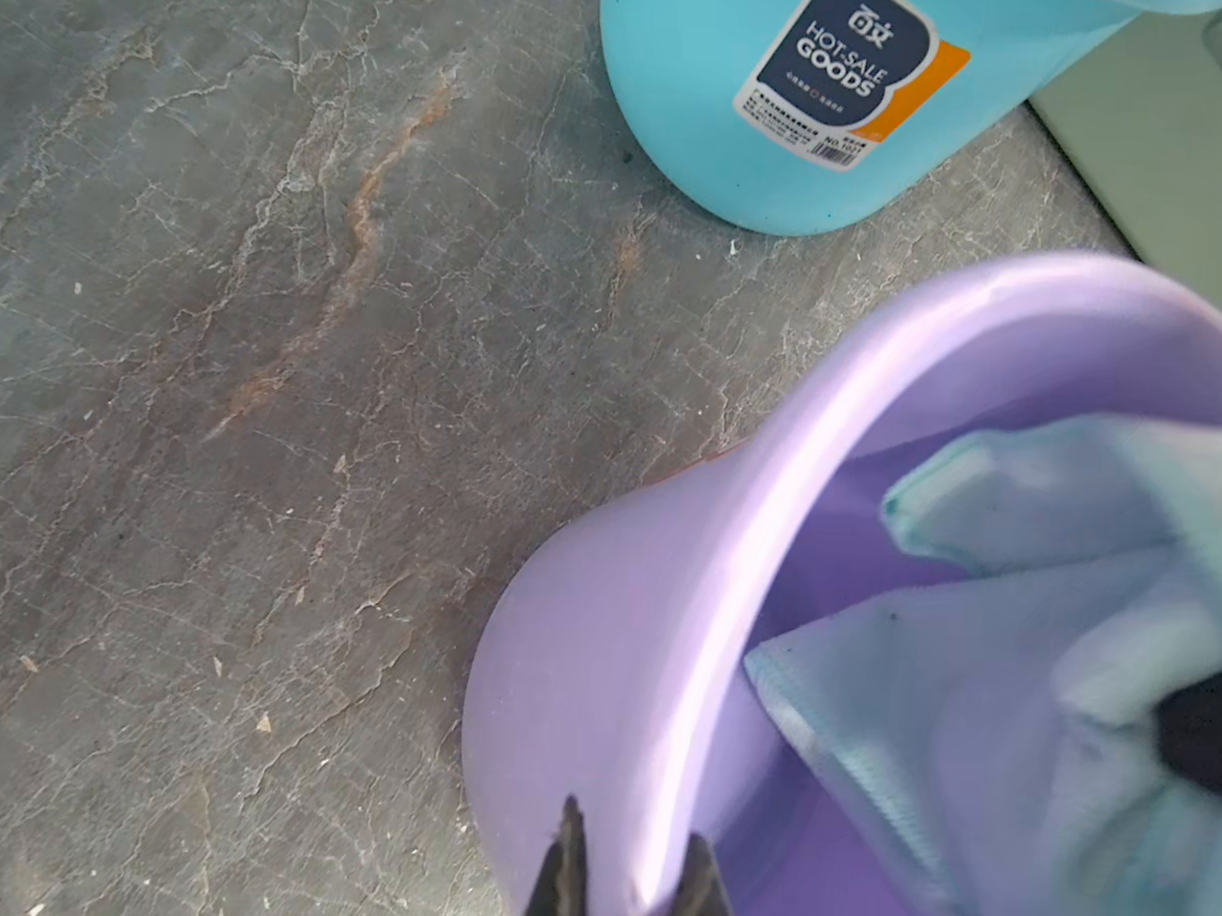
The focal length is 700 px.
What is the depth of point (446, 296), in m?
0.289
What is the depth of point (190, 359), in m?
0.255
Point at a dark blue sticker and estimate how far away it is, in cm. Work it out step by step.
Pixel: (856, 47)
Endpoints: (797, 18), (892, 88)
Span in pixels = √((892 − 797)² + (88 − 18)²) = 118 px
Physical span ≈ 3.7 cm
Distance from the camera = focal length × physical span / span in pixels = 700 × 3.7 / 118 = 21.9 cm
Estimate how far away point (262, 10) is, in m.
0.286
